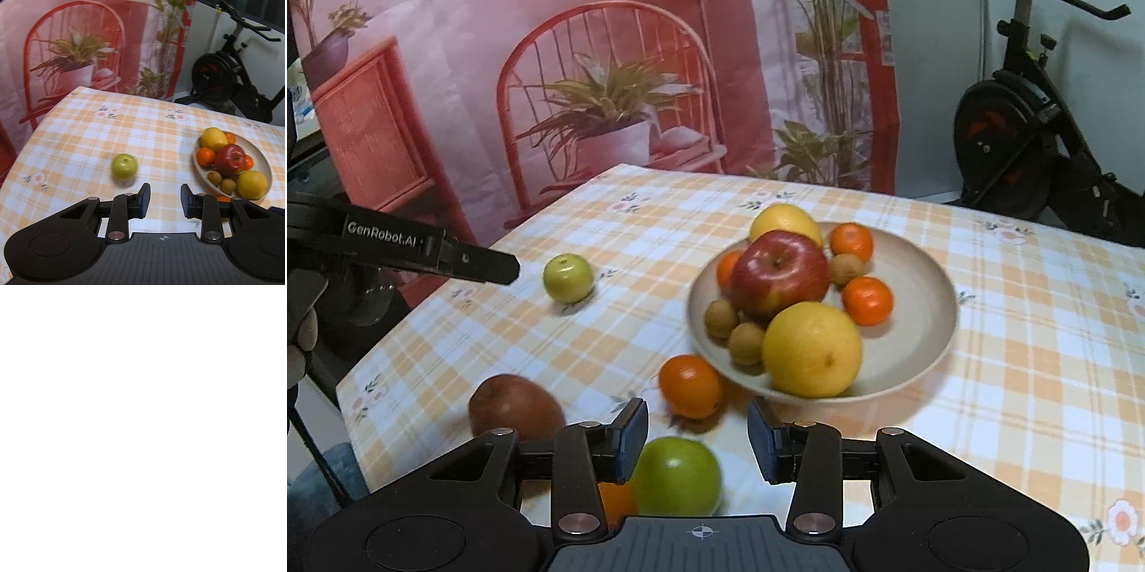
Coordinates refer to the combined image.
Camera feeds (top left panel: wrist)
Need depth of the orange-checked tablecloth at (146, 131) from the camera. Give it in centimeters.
38.1
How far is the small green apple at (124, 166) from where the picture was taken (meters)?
0.255
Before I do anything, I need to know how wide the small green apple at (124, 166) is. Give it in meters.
0.045
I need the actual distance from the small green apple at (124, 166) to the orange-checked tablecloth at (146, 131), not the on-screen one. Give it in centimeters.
14.4
